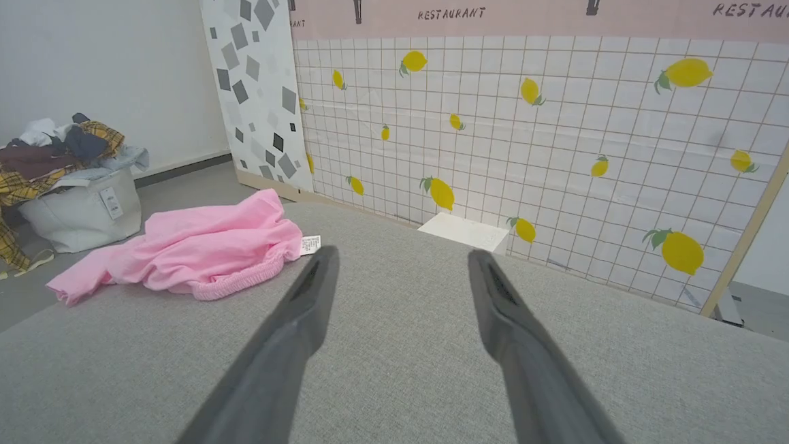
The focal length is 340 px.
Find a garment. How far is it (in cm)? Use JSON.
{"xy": [193, 251], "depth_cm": 35.4}
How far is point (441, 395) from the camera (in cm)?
24.7
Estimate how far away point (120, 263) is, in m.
0.351
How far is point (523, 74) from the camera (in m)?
0.758
